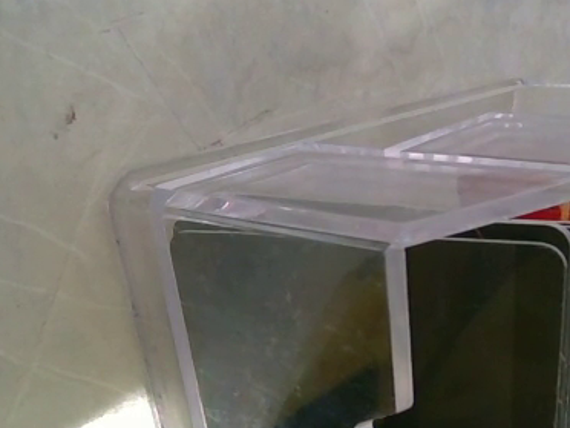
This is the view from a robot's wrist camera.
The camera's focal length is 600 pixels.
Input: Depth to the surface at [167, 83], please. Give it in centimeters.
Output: 9.4
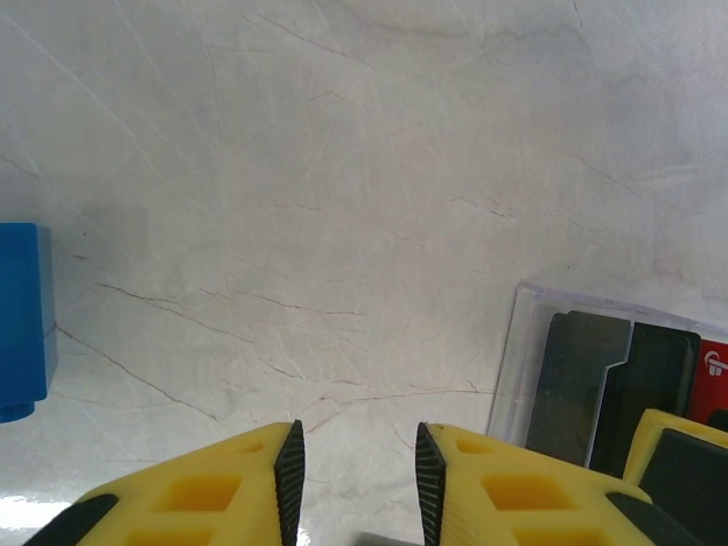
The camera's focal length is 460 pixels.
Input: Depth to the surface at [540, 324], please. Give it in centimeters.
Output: 22.5
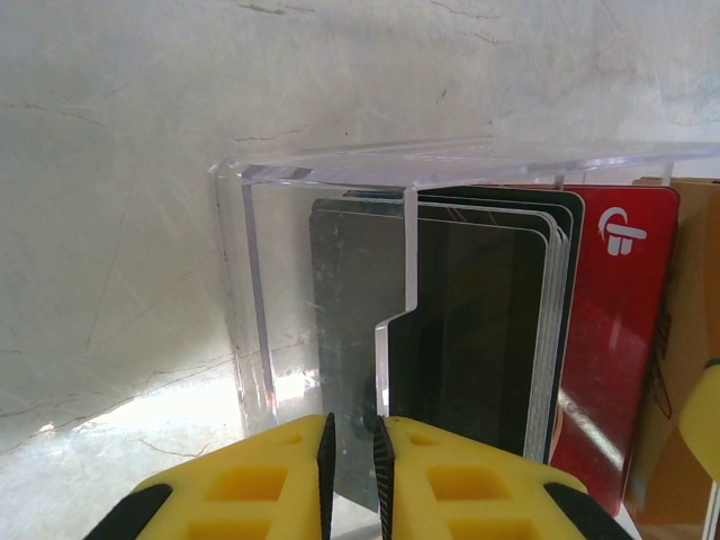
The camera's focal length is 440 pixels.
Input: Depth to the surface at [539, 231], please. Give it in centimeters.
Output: 8.2
